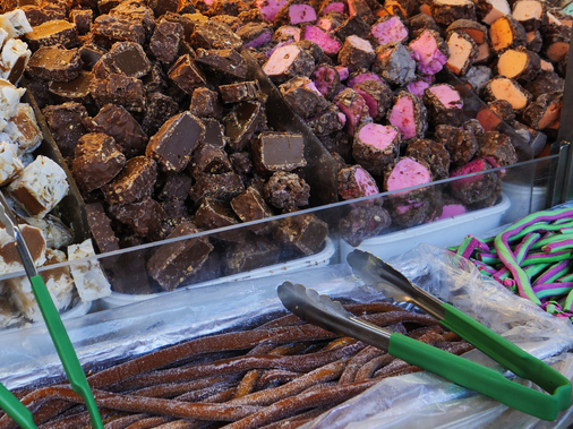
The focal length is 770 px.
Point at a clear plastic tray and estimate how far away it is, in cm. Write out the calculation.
Position in the image: (242, 276)
Endpoints: (102, 306), (333, 254)
Size in pixels = √((333 − 102)² + (306 − 254)²) = 237 px
Physical size ≈ 25.3 cm
Depth = focal length × physical size / size in pixels = 770 × 25.3 / 237 = 82.2 cm
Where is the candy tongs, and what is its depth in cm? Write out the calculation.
Position in the image: (434, 354)
Endpoints: (282, 284), (570, 400)
Size in pixels = √((570 − 282)² + (400 − 284)²) = 310 px
Physical size ≈ 26.0 cm
Depth = focal length × physical size / size in pixels = 770 × 26.0 / 310 = 64.6 cm
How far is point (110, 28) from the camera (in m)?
0.995
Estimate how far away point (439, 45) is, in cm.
115.3
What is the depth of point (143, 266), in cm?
74.3
